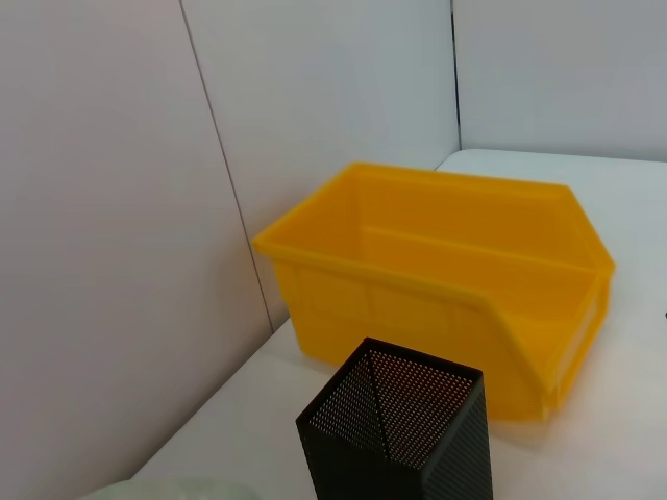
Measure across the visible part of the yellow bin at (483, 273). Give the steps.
True size ≈ 23.9 cm
Edge pixels: (276, 274), (605, 310)
Size in pixels = √((605 − 276)² + (310 − 274)²) = 331 px
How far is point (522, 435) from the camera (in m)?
0.421
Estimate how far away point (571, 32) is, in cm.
69.7
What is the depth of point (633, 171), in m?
0.689
